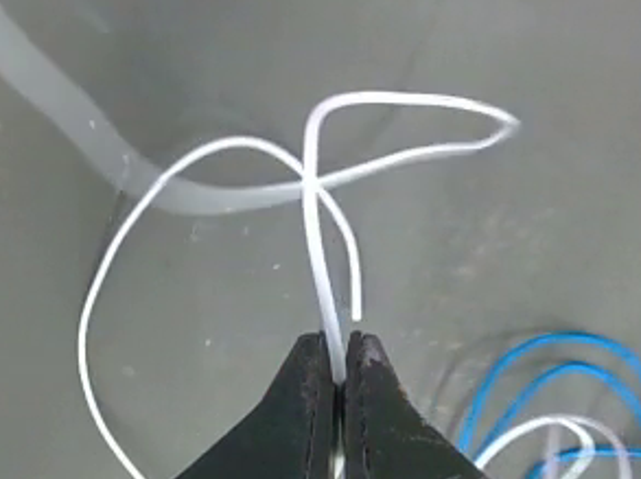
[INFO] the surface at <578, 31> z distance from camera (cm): 23.8
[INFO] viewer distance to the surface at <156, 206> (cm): 23.1
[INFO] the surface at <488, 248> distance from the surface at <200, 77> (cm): 9.4
